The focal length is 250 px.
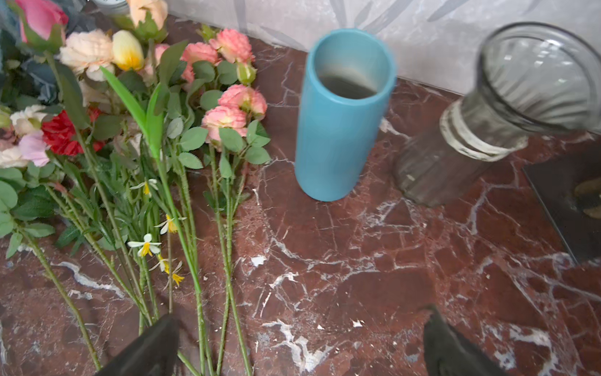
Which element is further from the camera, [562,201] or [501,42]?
[562,201]

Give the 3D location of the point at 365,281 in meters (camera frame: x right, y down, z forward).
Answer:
(0.091, 0.124, 0.351)

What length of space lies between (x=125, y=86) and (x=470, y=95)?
1.295 ft

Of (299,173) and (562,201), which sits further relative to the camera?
(562,201)

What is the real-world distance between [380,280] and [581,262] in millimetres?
289

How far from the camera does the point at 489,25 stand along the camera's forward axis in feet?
1.18

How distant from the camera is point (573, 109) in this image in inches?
7.83

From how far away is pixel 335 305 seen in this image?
0.34m

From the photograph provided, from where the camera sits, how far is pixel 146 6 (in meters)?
0.32

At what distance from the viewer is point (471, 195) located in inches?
15.25

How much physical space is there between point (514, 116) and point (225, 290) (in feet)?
1.19

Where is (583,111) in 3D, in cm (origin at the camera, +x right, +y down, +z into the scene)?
(22.0, -5.6, 19.2)

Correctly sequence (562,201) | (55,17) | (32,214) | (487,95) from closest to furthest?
1. (487,95)
2. (55,17)
3. (32,214)
4. (562,201)

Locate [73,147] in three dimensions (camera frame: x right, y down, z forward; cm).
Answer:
(-30.8, -5.1, 32.8)

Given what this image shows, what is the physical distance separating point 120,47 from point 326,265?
1.263ft

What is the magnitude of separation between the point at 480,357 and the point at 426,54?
47.2 cm

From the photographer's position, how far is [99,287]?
350mm

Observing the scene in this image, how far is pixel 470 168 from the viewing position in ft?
0.89

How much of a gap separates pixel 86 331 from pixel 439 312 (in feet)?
1.55

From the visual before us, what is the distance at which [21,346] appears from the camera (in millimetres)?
328

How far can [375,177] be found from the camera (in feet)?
1.30

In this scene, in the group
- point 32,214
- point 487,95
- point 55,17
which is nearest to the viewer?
point 487,95

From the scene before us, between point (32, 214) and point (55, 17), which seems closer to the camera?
point (55, 17)
